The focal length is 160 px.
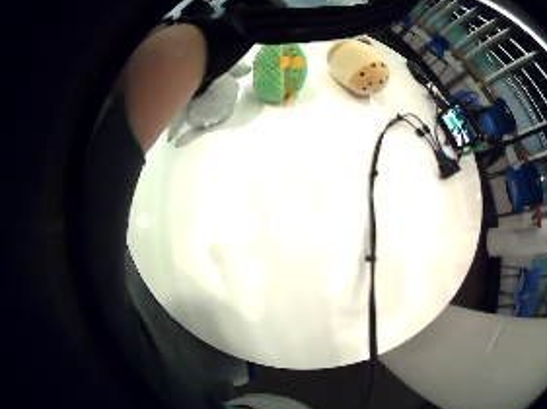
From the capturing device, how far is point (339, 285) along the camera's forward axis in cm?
17.7

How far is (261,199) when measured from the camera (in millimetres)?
203

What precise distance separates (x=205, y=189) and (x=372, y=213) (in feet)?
0.749

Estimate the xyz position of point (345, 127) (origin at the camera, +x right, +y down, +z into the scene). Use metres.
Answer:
(0.111, -0.130, 0.225)

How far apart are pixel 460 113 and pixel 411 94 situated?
0.548 feet

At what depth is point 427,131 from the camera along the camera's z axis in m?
0.225

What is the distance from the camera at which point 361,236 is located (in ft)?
0.620

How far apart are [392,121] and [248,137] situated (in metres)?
0.277

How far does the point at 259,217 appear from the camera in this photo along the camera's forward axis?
19.9cm

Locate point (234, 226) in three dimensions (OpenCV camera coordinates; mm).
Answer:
(-49, 27, 198)

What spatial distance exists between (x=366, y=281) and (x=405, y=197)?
15.7cm

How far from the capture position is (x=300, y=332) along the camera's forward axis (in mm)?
164

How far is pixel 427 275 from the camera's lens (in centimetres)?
16.6

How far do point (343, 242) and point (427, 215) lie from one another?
185mm

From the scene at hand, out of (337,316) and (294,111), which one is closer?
(337,316)

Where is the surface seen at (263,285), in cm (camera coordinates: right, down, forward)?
(-1.8, 9.6, 18.2)

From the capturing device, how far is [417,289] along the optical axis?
164 mm

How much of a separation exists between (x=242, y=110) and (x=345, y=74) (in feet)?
0.629

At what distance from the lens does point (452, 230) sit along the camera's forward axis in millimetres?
179
